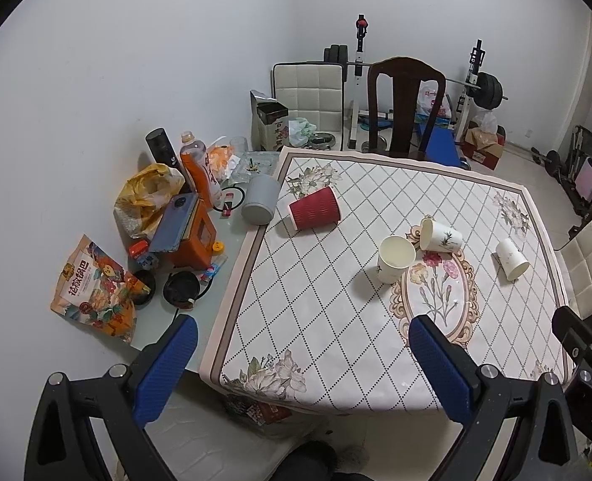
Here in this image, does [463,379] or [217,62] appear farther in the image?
[217,62]

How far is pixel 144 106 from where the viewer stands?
1.669 feet

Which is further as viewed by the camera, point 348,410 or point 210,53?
point 210,53

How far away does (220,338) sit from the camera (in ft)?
1.586

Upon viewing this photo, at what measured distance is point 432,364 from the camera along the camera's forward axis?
0.083 meters

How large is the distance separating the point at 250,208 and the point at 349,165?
358 mm

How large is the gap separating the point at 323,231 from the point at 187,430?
1.991ft

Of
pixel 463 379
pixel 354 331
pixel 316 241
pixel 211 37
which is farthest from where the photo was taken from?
pixel 211 37

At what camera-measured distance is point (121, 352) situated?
511 mm

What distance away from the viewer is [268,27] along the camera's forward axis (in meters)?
1.088

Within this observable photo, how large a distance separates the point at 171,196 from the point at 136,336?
349mm

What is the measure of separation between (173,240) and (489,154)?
8.194 ft

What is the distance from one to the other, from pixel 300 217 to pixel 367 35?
2085mm

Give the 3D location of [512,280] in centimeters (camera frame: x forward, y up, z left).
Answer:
(48.2, -10.3, -55.5)

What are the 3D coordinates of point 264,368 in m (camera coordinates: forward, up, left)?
(0.443, -0.243, 0.061)

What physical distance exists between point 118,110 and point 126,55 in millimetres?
145

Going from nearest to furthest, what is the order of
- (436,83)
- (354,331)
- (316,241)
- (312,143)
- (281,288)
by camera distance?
(354,331), (281,288), (316,241), (312,143), (436,83)

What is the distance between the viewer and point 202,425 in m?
0.498

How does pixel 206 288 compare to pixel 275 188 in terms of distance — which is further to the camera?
pixel 275 188

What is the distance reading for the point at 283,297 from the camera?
1.739ft

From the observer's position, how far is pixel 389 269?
1.525 ft

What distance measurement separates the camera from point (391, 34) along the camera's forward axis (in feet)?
5.137

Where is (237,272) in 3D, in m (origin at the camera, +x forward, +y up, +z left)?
(0.575, -0.073, 0.133)
